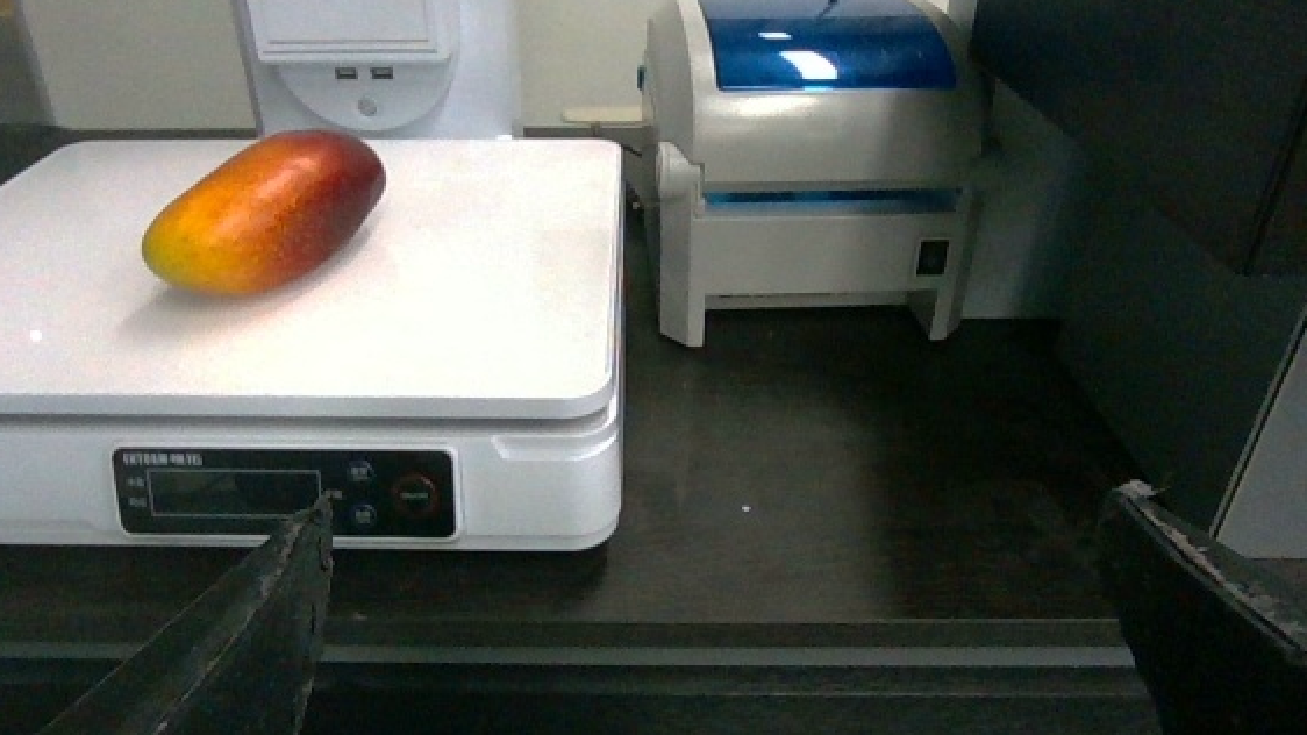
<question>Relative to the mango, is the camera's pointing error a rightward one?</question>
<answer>yes</answer>
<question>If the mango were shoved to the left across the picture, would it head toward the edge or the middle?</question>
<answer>the edge</answer>
